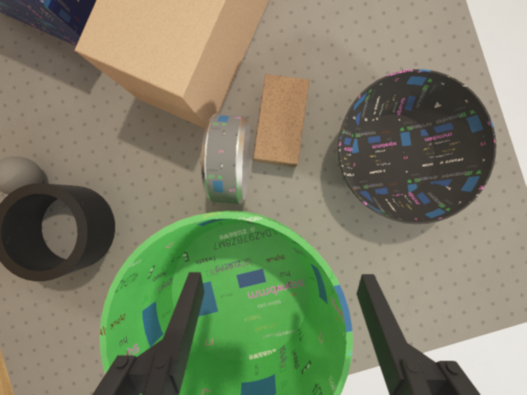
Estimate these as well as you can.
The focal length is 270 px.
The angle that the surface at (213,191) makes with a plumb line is 40°.
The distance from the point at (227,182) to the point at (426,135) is 229 millimeters.
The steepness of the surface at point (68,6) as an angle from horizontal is 90°.
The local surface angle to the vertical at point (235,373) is 14°.
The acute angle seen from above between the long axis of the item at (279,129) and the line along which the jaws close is 83°.
